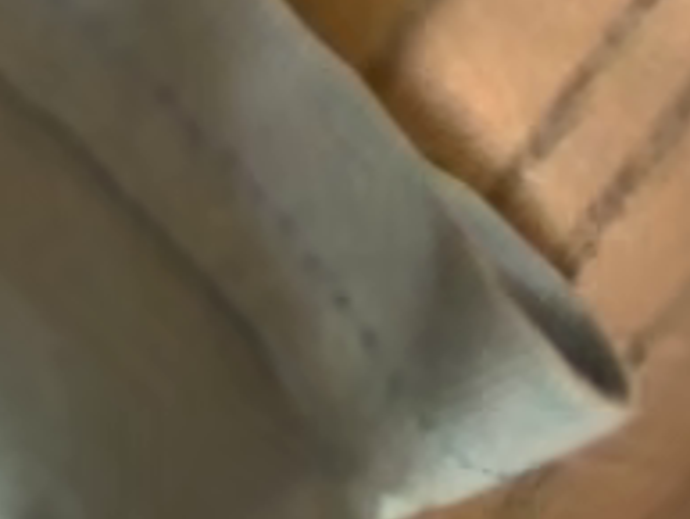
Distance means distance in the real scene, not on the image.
The spot at pixel (319, 245) is how far from the spot at pixel (466, 399)?
=> ~1.7cm
Please estimate how far the spot at pixel (162, 116) lies from the spot at pixel (466, 273).
=> ~2.4cm
How far off is the spot at pixel (319, 245) from whoever took this picture?
=> ~7.9cm
What is the distance between the spot at pixel (212, 277) and the spot at pixel (302, 69), measured point to point?
=> ~1.6cm
Distance of the spot at pixel (162, 116) from the lens?
=> ~7.2cm
